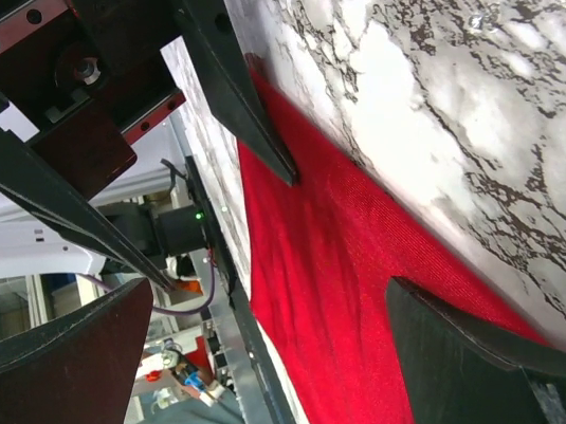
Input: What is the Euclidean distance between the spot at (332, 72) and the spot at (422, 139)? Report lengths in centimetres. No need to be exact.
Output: 5 centimetres
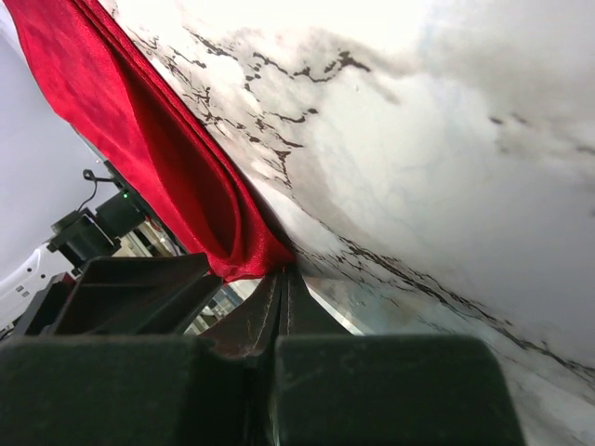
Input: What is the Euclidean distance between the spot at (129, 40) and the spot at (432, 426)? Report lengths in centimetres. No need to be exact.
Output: 13 centimetres
